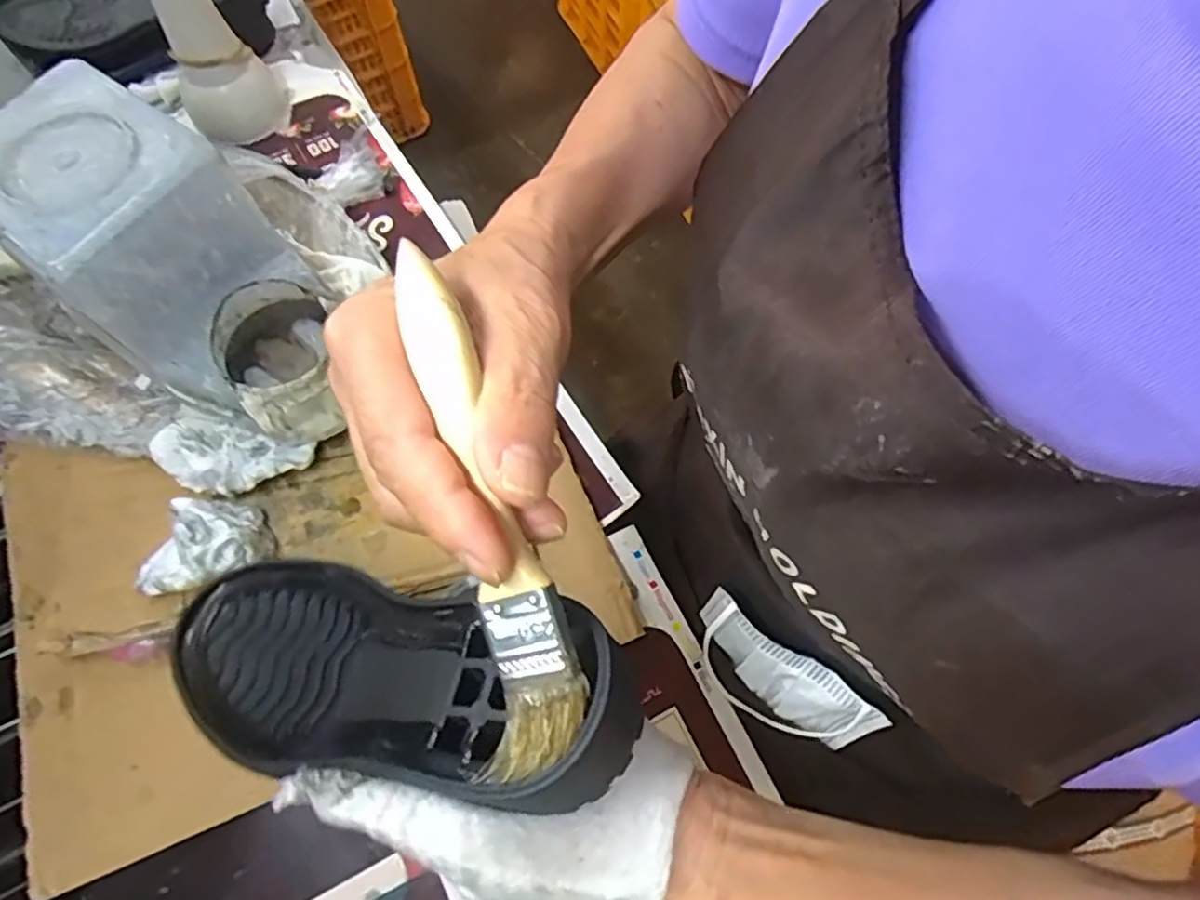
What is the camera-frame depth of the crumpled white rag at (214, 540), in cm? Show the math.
Opposite edges: (136, 584), (270, 528)
Actual size across the line of sight ≈ 7.7 cm
Size in the image = √((270 - 136)² + (584 - 528)²) = 145 px
Focal length ≈ 680 px
Depth = focal length × actual size / size in the image = 680 × 7.7 / 145 = 36.1 cm
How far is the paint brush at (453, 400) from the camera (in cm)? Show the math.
Opposite edges: (413, 244), (516, 783)
Actual size across the line of sight ≈ 14.4 cm
Size in the image = √((516 - 413)² + (783 - 244)²) = 549 px
Depth = focal length × actual size / size in the image = 680 × 14.4 / 549 = 17.8 cm
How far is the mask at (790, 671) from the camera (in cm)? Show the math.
Opposite edges: (711, 595), (889, 728)
Actual size across the line of sight ≈ 10.9 cm
Size in the image = √((889 - 711)² + (728 - 595)²) = 222 px
Depth = focal length × actual size / size in the image = 680 × 10.9 / 222 = 33.4 cm
